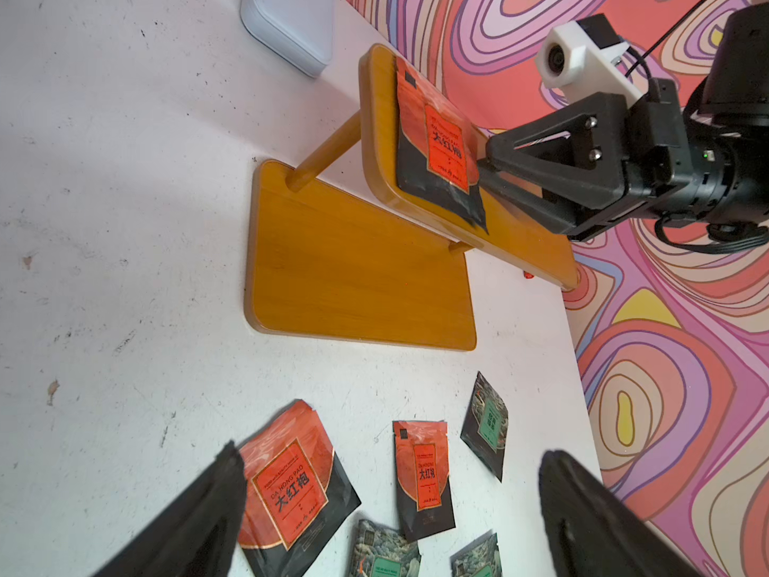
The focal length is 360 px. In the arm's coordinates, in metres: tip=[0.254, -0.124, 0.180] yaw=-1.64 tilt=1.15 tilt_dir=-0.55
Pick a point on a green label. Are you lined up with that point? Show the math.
Green label: at (388, 569)
Going straight down, the gripper lands at: (177, 468)
Gap right in the picture ≈ 0.165 m
Gap up in the picture ≈ -0.067 m
Picture right, in the arm's axes = (cos(yaw), sin(yaw)) = (cos(-1.64), sin(-1.64)) = (-0.069, -0.998)
Picture up, in the arm's axes = (-sin(yaw), cos(yaw)) = (0.998, -0.069)
Move = gap right × picture right + gap up × picture up = 0.165 × (-0.069, -0.998) + (-0.067) × (0.998, -0.069) = (-0.078, -0.160) m
New position = tip + move = (0.254, -0.124) + (-0.078, -0.160) = (0.176, -0.284) m
Distance to move = √((-0.078)² + (-0.160)²) = 0.178 m
Lined up (within 0.02 m)? 0.178 ≥ 0.02, so no
